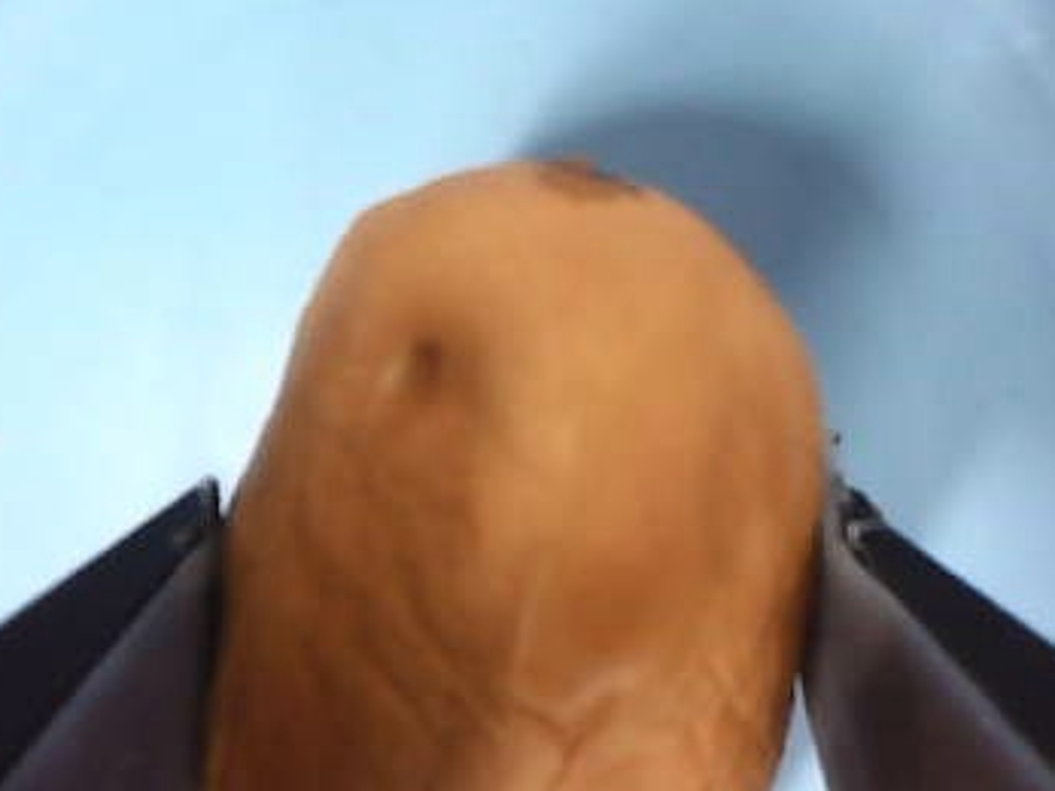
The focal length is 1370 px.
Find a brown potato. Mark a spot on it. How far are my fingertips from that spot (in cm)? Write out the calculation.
Where the fingertips would meet: pixel (512, 518), depth ≈ 13.4 cm
Brown potato: pixel (521, 546), depth ≈ 9.6 cm
Forward = object depth - fingertip depth = 9.6 - 13.4 = -3.8 cm
Right of the fingertips ≈ 0.1 cm
Down from the fingertips ≈ -0.5 cm
Total distance = sqrt(forward^2 + right^2 + down^2) = sqrt((-3.8)^2 + 0.1^2 + (-0.5)^2) = 3.8 cm
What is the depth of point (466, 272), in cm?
10.4
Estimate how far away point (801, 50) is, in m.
0.150
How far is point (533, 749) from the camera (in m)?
0.095
